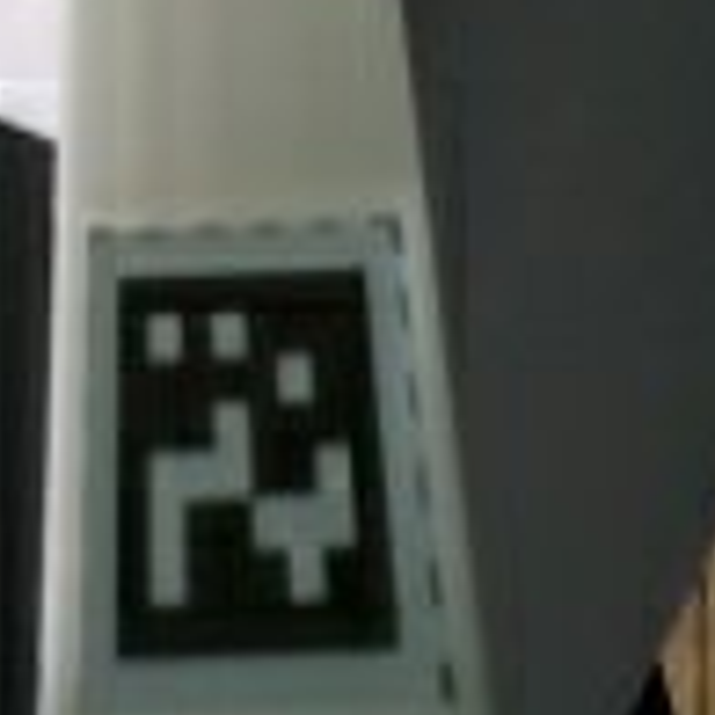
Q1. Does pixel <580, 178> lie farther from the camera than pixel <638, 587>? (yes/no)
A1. No

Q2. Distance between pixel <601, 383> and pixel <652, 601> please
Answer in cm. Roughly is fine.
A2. 6

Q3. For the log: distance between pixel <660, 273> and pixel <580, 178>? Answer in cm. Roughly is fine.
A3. 3

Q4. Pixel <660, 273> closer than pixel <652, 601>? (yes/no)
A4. Yes

